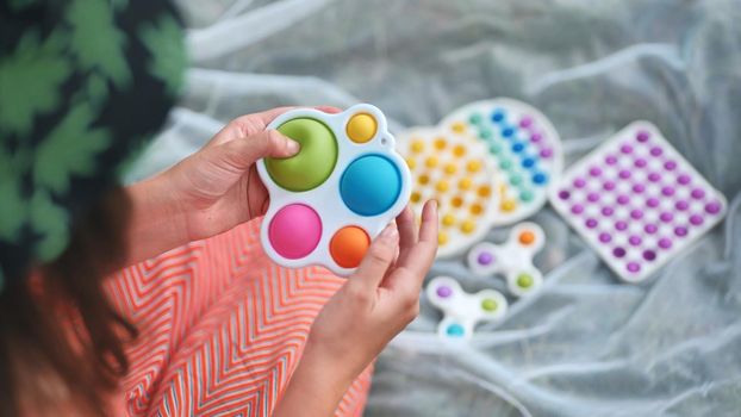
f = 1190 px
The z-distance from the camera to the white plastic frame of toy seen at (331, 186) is 0.82 m.
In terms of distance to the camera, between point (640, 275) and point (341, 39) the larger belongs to point (341, 39).
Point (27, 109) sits 0.59 m from the camera.
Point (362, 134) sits 0.82 m from the camera.
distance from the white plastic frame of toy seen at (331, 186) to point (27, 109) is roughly 0.27 m
